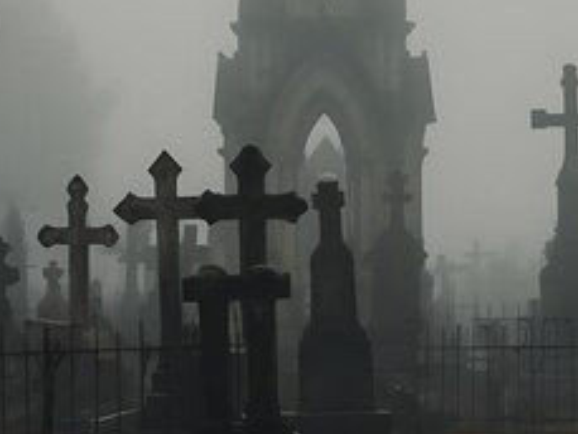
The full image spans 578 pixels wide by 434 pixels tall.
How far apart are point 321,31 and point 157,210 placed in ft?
55.3

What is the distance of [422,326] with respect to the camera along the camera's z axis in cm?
2827

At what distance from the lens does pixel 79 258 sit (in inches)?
686

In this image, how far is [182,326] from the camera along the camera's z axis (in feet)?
52.4

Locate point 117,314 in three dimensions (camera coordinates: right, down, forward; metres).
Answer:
(-5.40, 3.07, 42.34)

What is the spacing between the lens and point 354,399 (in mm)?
15983

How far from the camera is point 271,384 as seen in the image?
11.3 m

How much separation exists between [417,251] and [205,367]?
1678 centimetres

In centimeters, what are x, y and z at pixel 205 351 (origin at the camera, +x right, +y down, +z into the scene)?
(-71, 116, 1145)

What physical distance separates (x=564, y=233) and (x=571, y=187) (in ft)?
3.45

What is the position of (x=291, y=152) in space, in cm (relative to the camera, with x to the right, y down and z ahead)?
(7, -150, 3120)

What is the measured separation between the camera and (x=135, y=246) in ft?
126

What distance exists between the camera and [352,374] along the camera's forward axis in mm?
15999

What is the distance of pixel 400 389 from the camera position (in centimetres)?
1848

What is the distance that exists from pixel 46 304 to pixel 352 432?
1857cm

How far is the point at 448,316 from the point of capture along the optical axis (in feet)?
133
